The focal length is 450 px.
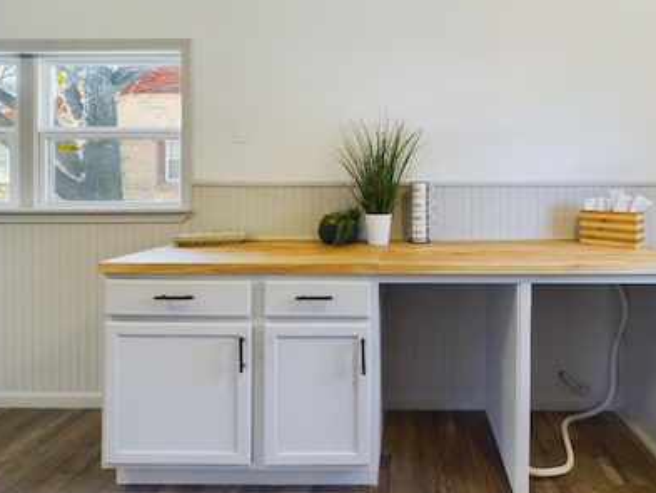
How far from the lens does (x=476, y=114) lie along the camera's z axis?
2072mm

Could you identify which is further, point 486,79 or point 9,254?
point 9,254

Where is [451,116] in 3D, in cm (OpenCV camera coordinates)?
(61, -64, 210)

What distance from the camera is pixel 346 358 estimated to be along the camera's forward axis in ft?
5.12

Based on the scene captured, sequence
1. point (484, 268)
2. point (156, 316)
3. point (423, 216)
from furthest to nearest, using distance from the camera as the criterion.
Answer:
point (423, 216) → point (156, 316) → point (484, 268)

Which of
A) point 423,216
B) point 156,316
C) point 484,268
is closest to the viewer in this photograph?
point 484,268

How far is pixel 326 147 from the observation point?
7.28ft

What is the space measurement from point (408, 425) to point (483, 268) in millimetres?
1002

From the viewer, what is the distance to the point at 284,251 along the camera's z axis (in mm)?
1899

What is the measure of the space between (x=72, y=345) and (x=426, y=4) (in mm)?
2409

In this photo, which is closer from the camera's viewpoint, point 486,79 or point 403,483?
point 403,483

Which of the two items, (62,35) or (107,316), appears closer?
(107,316)

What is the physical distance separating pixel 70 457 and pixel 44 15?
2.05 meters

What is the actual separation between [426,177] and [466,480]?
1300 millimetres

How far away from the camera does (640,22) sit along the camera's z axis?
1.91 metres

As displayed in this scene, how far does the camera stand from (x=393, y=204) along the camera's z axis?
6.70 feet

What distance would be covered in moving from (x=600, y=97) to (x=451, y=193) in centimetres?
86

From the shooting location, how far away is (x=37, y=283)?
2510 mm

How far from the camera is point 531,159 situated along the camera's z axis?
6.68 feet

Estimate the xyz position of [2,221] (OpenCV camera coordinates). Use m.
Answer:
(-1.55, -0.13, 2.52)

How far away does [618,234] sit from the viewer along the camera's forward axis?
5.66 ft

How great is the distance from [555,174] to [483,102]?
0.50m

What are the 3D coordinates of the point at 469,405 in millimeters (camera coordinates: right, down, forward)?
(708, 780, 2151)
